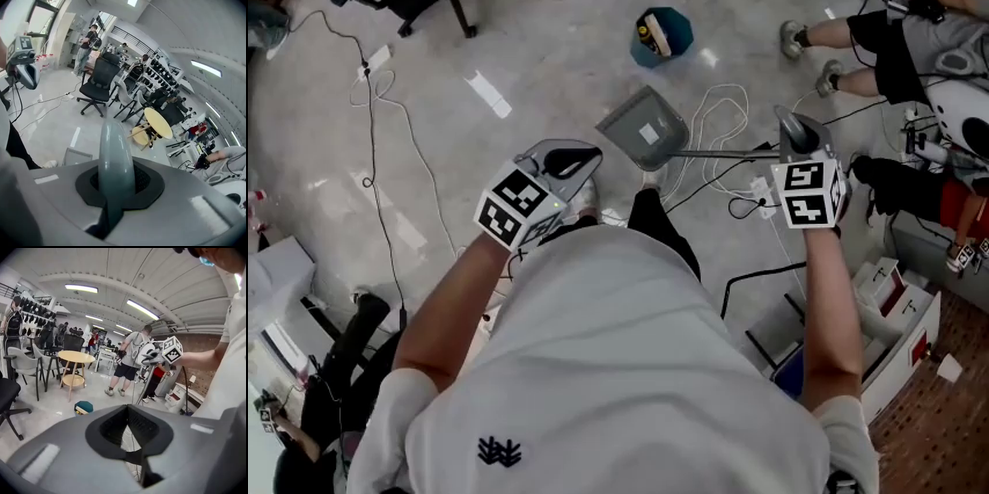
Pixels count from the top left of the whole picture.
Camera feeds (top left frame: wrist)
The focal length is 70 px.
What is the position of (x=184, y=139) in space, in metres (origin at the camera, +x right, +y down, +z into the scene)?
(1.647, 0.457, 1.588)

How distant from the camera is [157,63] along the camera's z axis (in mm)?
2121

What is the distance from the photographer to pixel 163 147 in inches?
75.32

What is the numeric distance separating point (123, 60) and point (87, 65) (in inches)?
83.13

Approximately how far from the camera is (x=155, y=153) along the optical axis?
1.595m

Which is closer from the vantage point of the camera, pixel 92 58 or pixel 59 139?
pixel 59 139

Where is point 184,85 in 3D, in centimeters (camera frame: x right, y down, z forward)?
(481.7, -292.2, 421.7)

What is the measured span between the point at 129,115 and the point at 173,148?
206.7 centimetres

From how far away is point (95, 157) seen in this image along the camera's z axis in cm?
92.4

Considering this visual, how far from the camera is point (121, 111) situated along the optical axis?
4.651 feet

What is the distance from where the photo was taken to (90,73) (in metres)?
2.397

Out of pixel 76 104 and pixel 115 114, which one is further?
pixel 115 114

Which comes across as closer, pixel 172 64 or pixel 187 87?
pixel 187 87

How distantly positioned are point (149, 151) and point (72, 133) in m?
1.546

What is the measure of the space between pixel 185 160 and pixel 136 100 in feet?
10.311

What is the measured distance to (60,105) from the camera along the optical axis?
3.510ft

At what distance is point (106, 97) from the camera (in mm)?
1155
